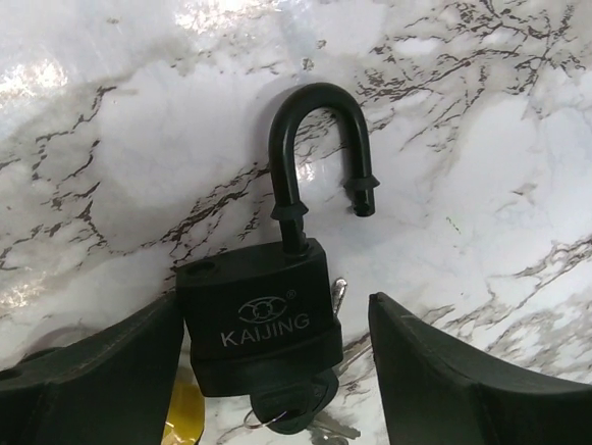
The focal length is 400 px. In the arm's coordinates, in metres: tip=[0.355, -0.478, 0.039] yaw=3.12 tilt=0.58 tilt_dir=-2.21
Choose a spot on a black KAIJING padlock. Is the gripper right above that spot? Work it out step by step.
Black KAIJING padlock: at (263, 324)
Going straight down, the gripper lands at: (277, 300)
Error right in the image ~ -0.010 m
Error up in the image ~ 0.001 m
Image right, in the arm's axes = (cos(yaw), sin(yaw)) = (cos(3.12), sin(3.12)) = (-1.000, 0.022)
Image up, in the arm's axes = (-sin(yaw), cos(yaw)) = (-0.022, -1.000)
Move = error right * image right + error up * image up = -0.010 * (-1.000, 0.022) + 0.001 * (-0.022, -1.000) = (0.010, -0.001) m
Goal = tip + move = (0.355, -0.478) + (0.010, -0.001) = (0.365, -0.479) m
Distance to move = sqrt(0.010**2 + (-0.001)**2) = 0.010 m
Lined up (within 0.02 m)? 0.010 < 0.02, so yes
